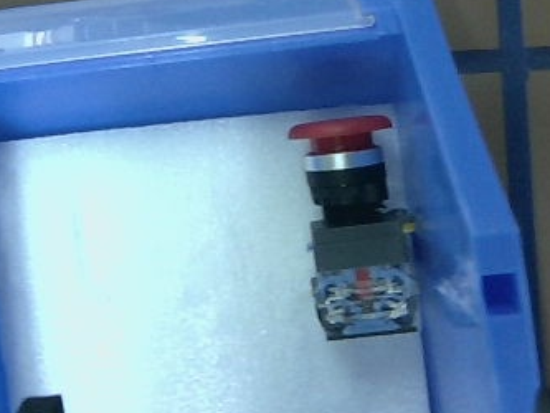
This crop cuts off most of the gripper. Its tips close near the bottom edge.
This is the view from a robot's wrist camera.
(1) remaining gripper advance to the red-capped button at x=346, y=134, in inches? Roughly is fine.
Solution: 6 inches
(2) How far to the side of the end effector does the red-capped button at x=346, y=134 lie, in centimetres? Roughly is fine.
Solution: right 3 centimetres
